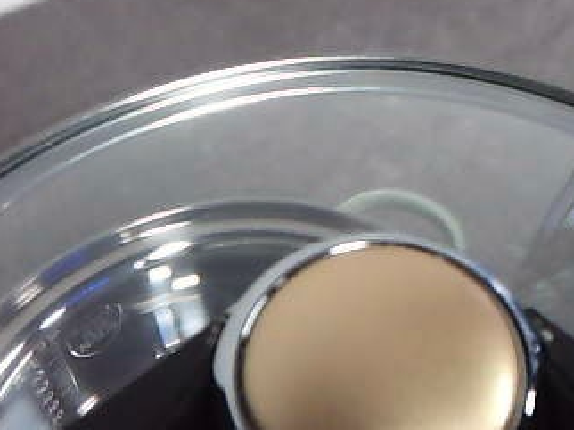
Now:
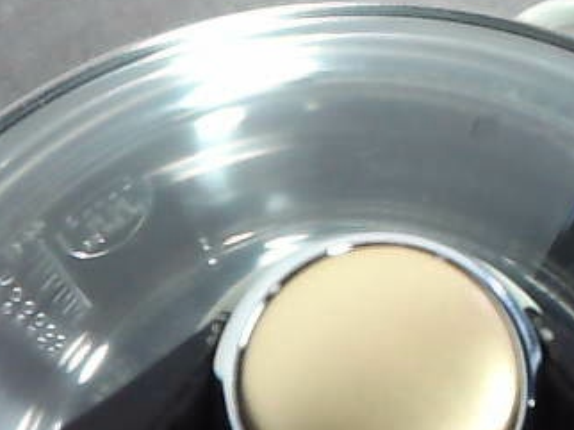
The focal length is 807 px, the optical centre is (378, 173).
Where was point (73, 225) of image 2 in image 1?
[73, 334]
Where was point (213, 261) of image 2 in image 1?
[157, 359]
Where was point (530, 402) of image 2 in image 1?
on the gripper
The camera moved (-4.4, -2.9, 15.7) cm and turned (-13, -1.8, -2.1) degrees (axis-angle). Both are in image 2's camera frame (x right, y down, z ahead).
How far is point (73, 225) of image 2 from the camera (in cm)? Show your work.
Same point in image 1: (73, 334)
Lens distortion: small
Without the rotation = (73, 334) rotated by (13, 1.8, 2.1) degrees = (104, 138)
Shift in y = 138 - 225 = -87 px
Pixels from centre = 138 - 173 = -35 px
Depth = (focal length * move down - pixels from centre * move ahead) / shift = (807 * (-2.9) - (-35) * 15.7) / (-87) = (-2340.3 - (-549.5)) / (-87) = -1790.8 / (-87) = 20.6 cm
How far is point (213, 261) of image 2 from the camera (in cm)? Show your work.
Same point in image 1: (157, 359)
Lens distortion: small
Without the rotation = (157, 359) rotated by (13, 1.8, 2.1) degrees = (186, 165)
Shift in y = 165 - 261 = -96 px
Pixels from centre = 165 - 173 = -8 px
Depth = (focal length * move down - pixels from centre * move ahead) / shift = (807 * (-2.9) - (-8) * 15.7) / (-96) = (-2340.3 - (-125.6)) / (-96) = -2214.7 / (-96) = 23.1 cm
